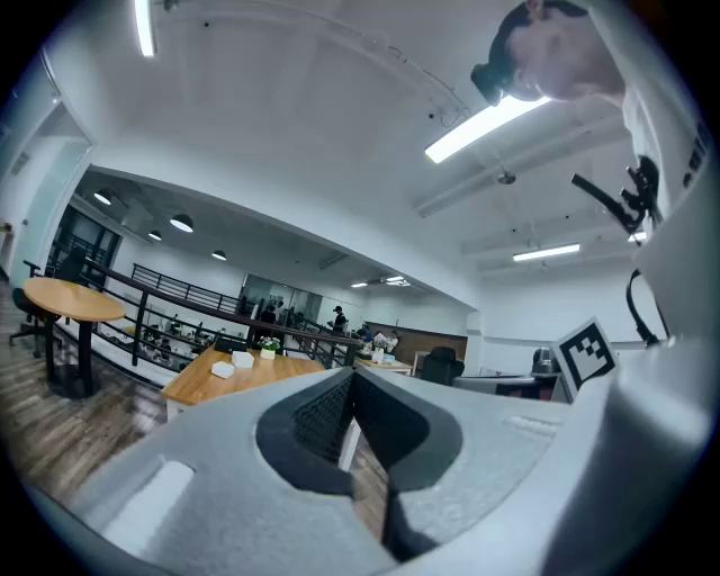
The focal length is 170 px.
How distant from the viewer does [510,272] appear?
3.603 m

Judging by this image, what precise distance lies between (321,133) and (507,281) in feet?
17.277

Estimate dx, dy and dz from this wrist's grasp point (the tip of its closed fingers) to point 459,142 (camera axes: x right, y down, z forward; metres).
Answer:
(0.906, -1.327, 0.999)

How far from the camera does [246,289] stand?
591.4 centimetres

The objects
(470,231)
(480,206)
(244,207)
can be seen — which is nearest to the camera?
(244,207)

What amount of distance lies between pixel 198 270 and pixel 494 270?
31.777 ft

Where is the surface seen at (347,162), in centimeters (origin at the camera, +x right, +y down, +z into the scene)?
(-15.7, -195.9, 237.1)

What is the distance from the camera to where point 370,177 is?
2.581 m

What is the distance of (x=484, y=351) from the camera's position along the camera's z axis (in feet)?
12.332

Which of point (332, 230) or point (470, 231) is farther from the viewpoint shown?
point (470, 231)

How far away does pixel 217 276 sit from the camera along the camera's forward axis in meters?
5.448

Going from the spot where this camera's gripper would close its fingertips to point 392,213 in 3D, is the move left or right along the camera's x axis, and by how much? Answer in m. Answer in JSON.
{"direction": "right", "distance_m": 0.595}

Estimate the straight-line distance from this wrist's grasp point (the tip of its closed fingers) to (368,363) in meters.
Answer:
2.308

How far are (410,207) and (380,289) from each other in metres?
4.722

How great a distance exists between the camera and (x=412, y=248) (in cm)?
289.3

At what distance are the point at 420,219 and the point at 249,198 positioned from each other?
288.8 centimetres

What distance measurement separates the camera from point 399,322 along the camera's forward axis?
21.259ft

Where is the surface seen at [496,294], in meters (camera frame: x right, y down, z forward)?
(3.756, 0.250, 3.816)

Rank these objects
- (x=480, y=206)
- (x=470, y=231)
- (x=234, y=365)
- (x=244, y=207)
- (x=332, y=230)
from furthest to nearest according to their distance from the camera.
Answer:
(x=470, y=231) → (x=480, y=206) → (x=332, y=230) → (x=244, y=207) → (x=234, y=365)

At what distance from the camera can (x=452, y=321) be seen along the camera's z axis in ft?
15.704

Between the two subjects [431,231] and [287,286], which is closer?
[431,231]

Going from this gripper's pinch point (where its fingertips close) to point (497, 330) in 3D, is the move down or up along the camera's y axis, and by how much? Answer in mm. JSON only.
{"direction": "down", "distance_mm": 1112}

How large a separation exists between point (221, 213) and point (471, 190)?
258.52 inches

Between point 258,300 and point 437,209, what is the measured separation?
6569mm

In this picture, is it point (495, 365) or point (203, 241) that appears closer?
point (495, 365)

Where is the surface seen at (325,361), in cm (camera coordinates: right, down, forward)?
(-61.3, 151.2, 314.2)

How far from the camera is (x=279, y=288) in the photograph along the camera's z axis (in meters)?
6.238
